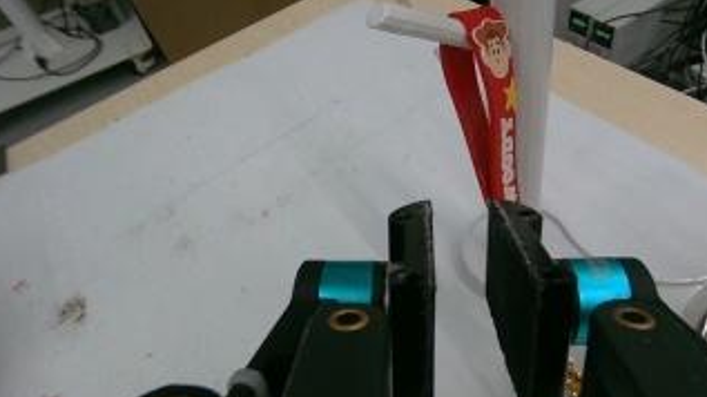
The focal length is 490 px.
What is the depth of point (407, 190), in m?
0.31
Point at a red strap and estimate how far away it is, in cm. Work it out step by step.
Location: (487, 130)
Endpoints: (458, 110), (516, 100)
Apparent size = sqrt((516 - 458)^2 + (110 - 100)^2) = 59 px
Real size: about 1.9 cm
Distance = focal length * real size / apparent size = 490 * 1.9 / 59 = 15.8 cm
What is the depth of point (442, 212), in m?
0.29
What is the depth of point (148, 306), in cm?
28.3
